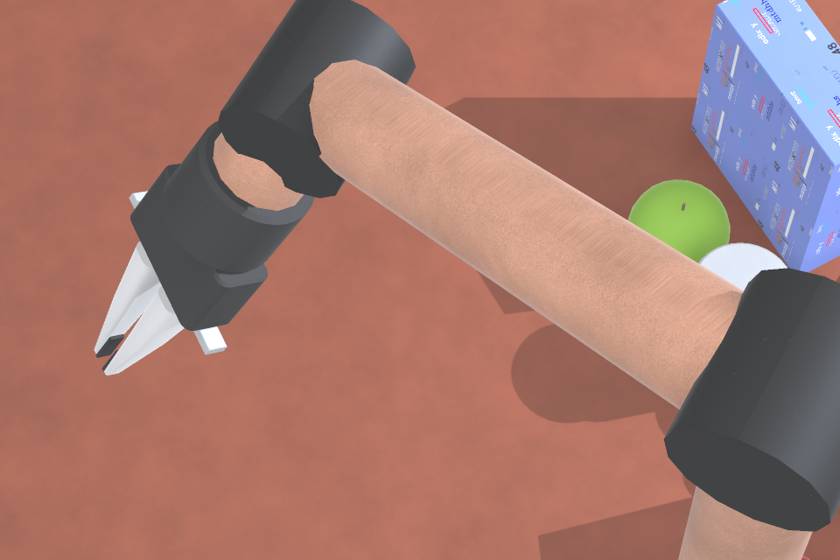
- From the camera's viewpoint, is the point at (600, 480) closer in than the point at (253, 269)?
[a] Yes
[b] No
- [b]
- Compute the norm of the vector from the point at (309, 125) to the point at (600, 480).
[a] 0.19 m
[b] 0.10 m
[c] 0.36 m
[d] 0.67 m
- [d]
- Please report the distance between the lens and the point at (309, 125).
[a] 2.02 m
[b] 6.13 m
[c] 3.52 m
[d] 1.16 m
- [d]
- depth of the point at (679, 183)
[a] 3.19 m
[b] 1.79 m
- [b]
